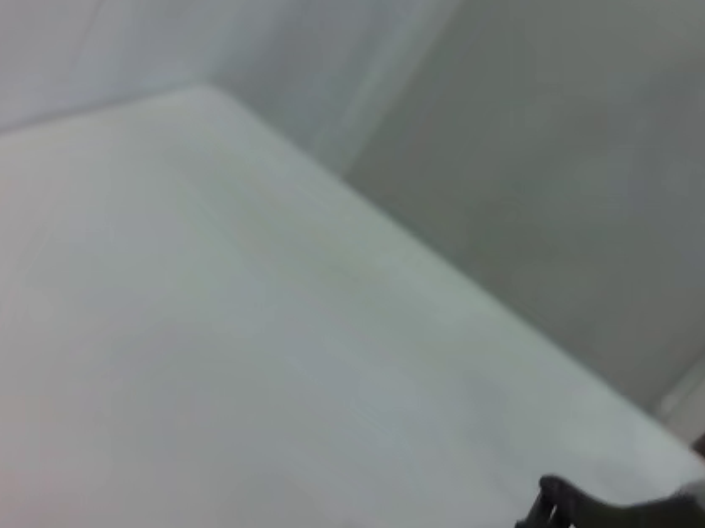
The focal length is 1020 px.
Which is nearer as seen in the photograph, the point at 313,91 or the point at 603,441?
the point at 603,441

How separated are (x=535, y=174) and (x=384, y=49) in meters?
0.443

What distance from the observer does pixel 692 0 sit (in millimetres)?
1536

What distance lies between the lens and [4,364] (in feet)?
1.539

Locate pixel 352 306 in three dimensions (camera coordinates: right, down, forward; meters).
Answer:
(0.000, 0.029, 0.695)

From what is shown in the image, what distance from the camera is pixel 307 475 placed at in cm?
53.3

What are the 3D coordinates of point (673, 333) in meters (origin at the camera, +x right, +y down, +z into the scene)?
(0.546, 0.119, 1.733)

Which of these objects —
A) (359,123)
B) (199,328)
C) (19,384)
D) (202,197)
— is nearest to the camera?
(19,384)

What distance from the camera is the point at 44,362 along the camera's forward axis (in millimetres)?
485

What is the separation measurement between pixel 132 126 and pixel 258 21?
19.3cm

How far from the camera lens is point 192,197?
681 millimetres

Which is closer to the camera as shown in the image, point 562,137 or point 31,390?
point 31,390

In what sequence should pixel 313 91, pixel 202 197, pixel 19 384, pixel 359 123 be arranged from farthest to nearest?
pixel 359 123, pixel 313 91, pixel 202 197, pixel 19 384

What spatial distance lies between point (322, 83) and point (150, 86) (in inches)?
17.56

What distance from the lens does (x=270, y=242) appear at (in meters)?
0.697

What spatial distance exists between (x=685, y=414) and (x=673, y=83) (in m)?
0.580

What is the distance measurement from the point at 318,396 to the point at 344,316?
9.6 centimetres

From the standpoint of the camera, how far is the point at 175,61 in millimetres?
757

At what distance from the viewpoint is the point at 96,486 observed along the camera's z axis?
17.55 inches

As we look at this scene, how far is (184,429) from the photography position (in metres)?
0.506

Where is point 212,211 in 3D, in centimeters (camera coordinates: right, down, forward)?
(-9.3, -3.5, 68.3)

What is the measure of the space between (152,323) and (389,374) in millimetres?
173

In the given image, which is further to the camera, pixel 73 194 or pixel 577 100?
pixel 577 100
